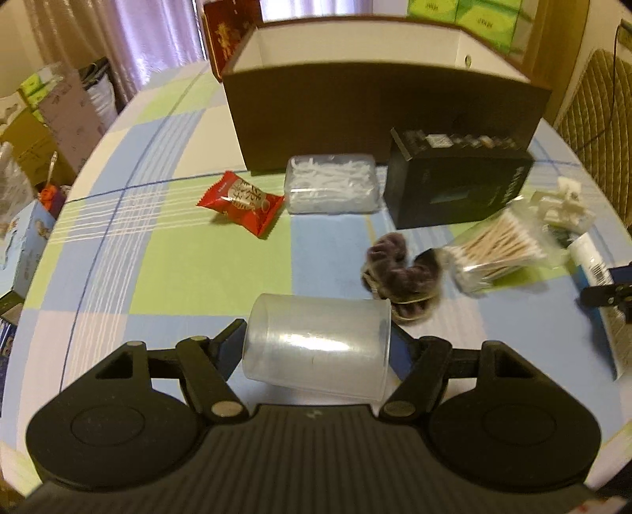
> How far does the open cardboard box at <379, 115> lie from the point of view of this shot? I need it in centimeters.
Maybe 25.0cm.
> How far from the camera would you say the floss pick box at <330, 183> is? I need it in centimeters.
The depth is 26.4cm.
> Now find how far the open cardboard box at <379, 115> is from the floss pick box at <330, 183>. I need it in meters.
0.081m or so.
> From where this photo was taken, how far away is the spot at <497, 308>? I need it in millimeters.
It's roughly 202mm from the lens.
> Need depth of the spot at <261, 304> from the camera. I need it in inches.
I'd estimate 5.9in.
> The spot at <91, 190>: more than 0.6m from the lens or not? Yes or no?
No
